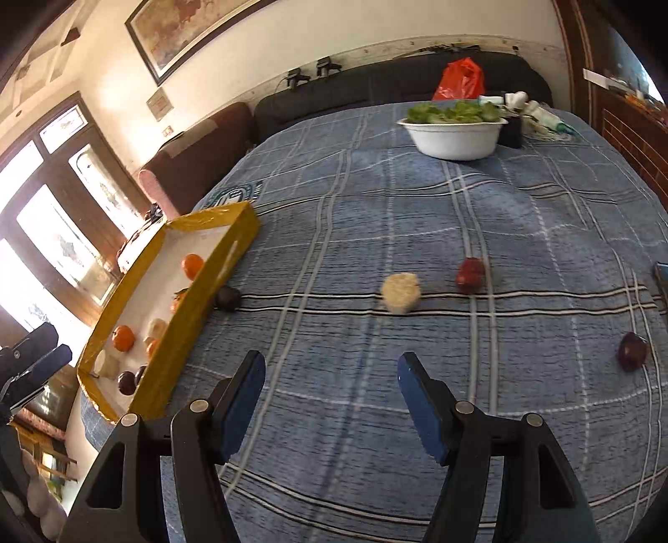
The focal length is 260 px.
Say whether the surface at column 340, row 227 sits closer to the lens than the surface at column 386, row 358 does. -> no
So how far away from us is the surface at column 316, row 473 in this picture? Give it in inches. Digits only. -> 5.1
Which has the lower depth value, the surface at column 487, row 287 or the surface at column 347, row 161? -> surface at column 487, row 287
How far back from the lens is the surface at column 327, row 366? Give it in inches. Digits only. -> 7.1
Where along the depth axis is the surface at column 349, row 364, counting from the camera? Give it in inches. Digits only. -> 6.9
